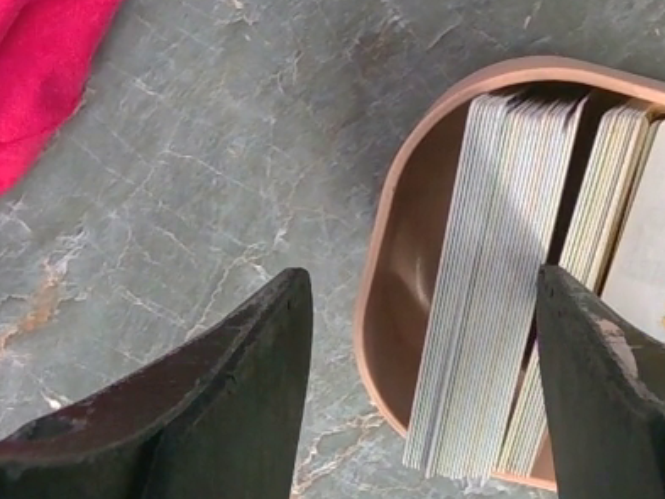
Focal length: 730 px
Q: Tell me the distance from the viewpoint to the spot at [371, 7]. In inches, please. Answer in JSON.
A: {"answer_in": 7.5}
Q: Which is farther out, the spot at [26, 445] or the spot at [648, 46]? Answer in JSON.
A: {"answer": "spot at [648, 46]"}
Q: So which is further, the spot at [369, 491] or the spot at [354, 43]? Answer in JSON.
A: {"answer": "spot at [369, 491]"}
